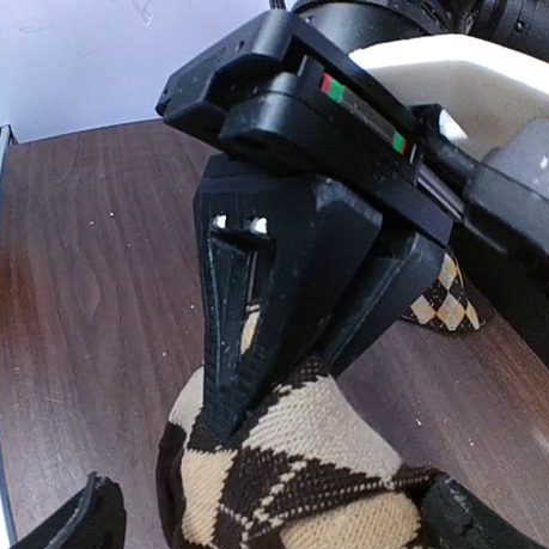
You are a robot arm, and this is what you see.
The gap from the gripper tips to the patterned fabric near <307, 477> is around 0.021m.
